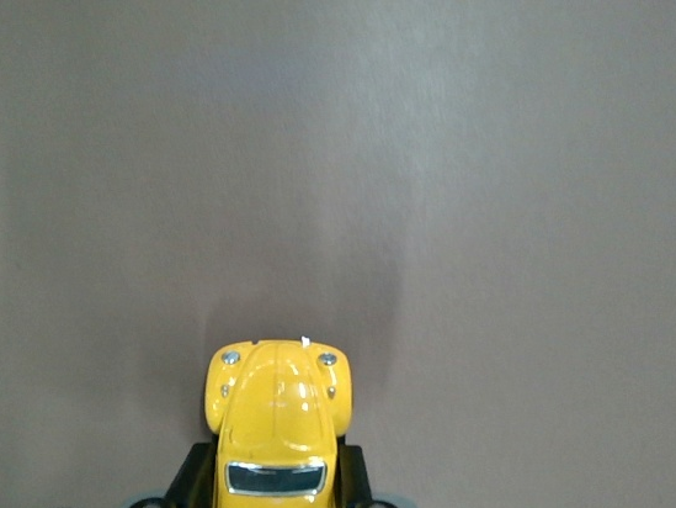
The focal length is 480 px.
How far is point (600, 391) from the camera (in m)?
0.174
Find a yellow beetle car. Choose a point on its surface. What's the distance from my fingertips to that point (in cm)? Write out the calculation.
Where the fingertips would meet: at (279, 471), depth ~ 16.4 cm
Yellow beetle car: at (278, 395), depth ~ 13.5 cm
Ahead = object depth - fingertip depth = 13.5 - 16.4 = -2.9 cm
Right of the fingertips ~ 0.2 cm
Down from the fingertips ~ -3.2 cm
Straight-line distance = sqrt(ahead**2 + right**2 + down**2) = sqrt((-2.9)**2 + 0.2**2 + (-3.2)**2) = 4.3 cm
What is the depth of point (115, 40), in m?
0.161
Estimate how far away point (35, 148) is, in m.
0.161
